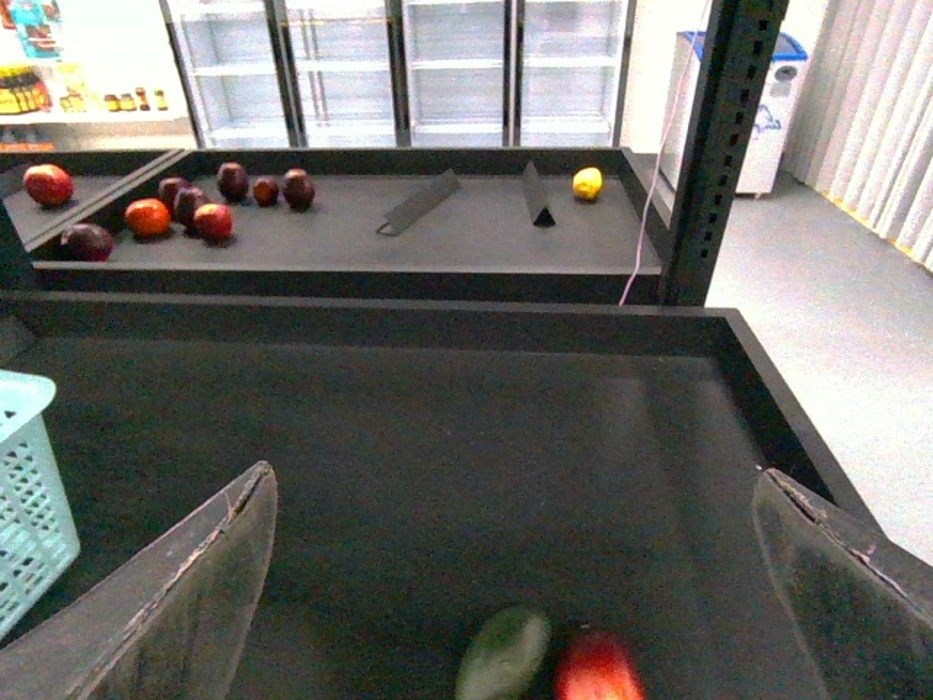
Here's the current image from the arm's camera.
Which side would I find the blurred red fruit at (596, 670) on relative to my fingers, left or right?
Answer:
Right
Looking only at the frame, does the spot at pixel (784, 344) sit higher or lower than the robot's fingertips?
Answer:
Higher
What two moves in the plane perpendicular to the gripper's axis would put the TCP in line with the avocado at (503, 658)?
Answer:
Right 19 mm, down 347 mm
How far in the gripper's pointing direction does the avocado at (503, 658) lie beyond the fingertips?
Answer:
188 mm
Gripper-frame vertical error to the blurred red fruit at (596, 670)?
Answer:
Down 337 mm
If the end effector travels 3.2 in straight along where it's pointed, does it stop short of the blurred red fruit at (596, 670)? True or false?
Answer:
True
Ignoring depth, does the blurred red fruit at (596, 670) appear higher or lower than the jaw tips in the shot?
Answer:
Lower
